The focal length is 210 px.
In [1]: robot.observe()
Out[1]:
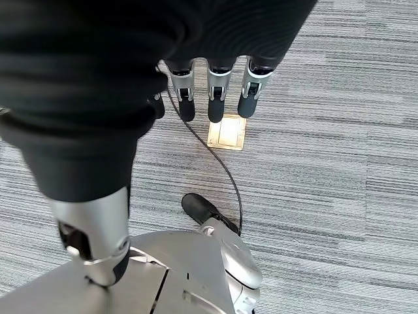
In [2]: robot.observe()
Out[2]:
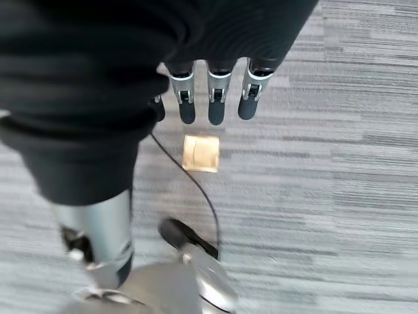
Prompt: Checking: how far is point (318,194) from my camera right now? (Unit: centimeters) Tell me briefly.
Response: About 58.7 cm from the camera.

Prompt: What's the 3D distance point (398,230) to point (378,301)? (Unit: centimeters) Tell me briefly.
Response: It comes to 20.4 cm.

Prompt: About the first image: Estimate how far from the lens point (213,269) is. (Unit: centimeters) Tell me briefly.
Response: Somewhere near 18.7 cm.

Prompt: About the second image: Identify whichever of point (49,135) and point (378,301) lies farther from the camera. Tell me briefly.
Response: Point (378,301), by depth.

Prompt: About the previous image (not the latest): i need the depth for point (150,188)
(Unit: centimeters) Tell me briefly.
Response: The camera is 58.7 cm from point (150,188).

